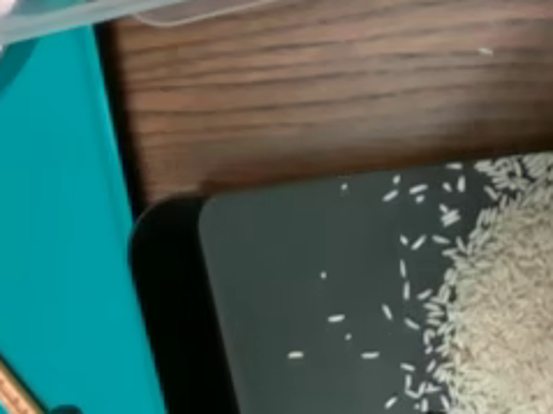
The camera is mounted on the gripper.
Input: What depth would a depth sensor at the camera report for the spot at (225, 241)?
Output: around 0.310 m
Input: What depth would a depth sensor at the camera report for the spot at (281, 121)?
Output: around 0.291 m
Input: What depth would a depth sensor at the camera report for the spot at (38, 297)?
Output: around 0.347 m
Input: What depth would a depth sensor at the camera report for the spot at (445, 174)?
Output: around 0.274 m
